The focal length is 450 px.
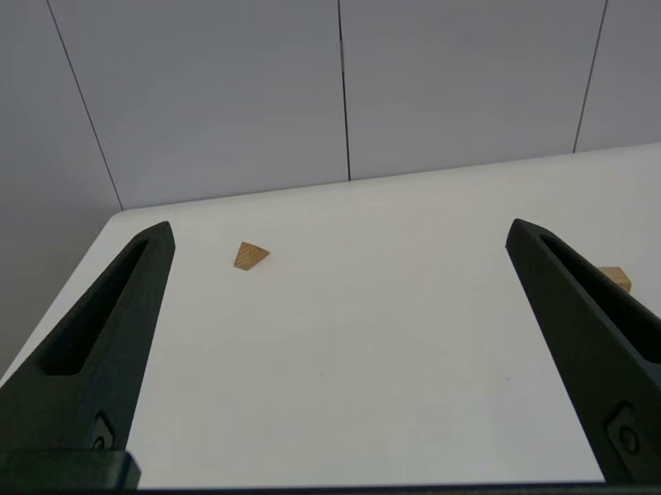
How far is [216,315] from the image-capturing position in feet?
1.600

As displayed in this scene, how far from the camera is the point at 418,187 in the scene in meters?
0.724

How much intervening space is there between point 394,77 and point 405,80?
1.8 cm

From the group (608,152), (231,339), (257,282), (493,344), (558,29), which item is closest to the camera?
(493,344)

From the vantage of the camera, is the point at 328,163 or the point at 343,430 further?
the point at 328,163

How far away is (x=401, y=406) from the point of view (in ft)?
1.211

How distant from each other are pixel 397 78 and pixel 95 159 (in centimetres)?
49.9

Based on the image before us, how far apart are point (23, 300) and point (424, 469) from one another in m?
0.849

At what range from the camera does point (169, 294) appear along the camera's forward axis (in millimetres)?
528

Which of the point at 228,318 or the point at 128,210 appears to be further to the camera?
the point at 128,210

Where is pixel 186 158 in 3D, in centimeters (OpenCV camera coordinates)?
(-23.7, -14.6, 72.0)

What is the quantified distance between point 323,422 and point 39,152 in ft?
2.101

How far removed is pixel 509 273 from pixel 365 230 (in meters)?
0.197

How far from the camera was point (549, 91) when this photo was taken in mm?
727

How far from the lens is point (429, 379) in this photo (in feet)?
1.285

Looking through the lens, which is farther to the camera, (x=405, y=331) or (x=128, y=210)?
(x=128, y=210)

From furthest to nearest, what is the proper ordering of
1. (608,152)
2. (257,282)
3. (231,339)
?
1. (608,152)
2. (257,282)
3. (231,339)

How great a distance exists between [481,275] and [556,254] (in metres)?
0.422

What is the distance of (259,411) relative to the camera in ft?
1.229

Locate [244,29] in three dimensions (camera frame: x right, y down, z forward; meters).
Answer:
(-0.123, -0.311, 0.631)

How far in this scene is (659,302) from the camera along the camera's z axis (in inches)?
17.89

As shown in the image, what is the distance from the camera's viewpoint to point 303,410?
0.373m

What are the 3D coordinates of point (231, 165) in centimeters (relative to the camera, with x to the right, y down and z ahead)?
(-16.5, -13.7, 73.5)
